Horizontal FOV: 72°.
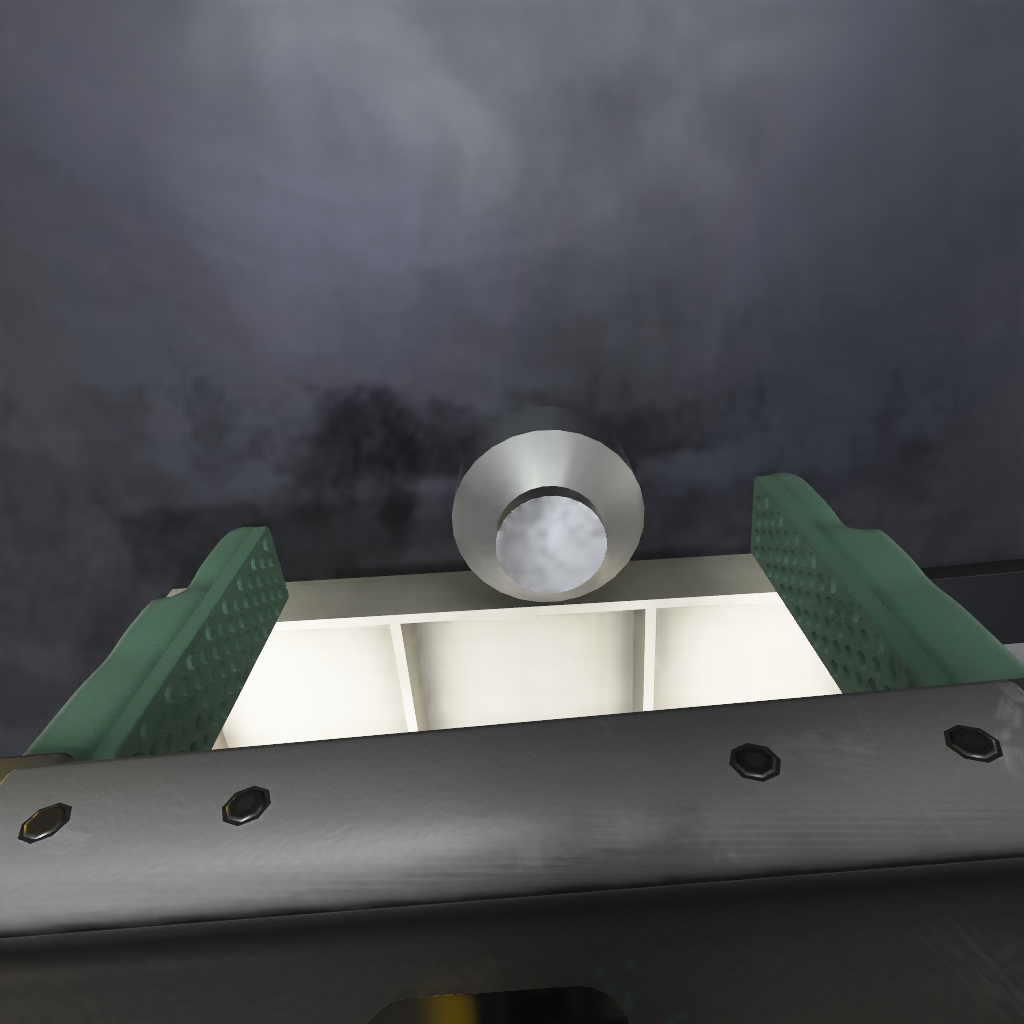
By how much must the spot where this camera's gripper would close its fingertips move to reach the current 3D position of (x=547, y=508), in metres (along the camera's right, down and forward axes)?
(0.009, -0.007, 0.007)

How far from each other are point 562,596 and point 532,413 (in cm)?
5.2

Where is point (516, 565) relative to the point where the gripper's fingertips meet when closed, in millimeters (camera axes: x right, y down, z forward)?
(1, 7, 14)

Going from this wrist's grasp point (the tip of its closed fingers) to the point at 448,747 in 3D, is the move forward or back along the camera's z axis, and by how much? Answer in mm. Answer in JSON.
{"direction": "back", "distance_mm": 90}

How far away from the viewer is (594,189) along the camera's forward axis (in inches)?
6.73

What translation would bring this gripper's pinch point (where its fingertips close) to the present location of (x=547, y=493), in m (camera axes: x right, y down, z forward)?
(0.009, -0.011, 0.007)

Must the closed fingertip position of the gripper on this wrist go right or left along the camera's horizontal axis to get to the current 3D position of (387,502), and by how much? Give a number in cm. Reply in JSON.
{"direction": "left", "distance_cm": 3.7}

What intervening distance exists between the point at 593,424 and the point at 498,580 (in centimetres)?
5.0

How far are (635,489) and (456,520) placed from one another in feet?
0.158

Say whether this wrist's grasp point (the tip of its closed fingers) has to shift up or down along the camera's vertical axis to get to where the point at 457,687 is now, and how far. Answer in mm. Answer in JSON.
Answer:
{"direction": "down", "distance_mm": 53}

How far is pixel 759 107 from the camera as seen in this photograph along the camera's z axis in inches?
6.44

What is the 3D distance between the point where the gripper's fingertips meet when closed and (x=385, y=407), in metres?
0.059

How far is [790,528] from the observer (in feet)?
0.451

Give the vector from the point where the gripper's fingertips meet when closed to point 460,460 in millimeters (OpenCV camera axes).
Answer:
(-15, -21, 38)

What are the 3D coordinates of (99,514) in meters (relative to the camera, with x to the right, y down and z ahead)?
(-0.123, 0.001, 0.208)

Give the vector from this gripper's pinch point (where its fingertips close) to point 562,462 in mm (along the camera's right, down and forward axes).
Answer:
(13, -19, 12)

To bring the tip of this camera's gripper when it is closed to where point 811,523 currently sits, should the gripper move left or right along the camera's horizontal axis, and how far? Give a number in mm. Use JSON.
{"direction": "right", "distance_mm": 58}

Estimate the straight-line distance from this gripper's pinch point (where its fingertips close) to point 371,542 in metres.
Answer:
0.066

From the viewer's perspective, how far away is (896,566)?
0.386 ft

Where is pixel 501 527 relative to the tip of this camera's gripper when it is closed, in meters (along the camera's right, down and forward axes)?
(-0.003, -0.002, 0.010)
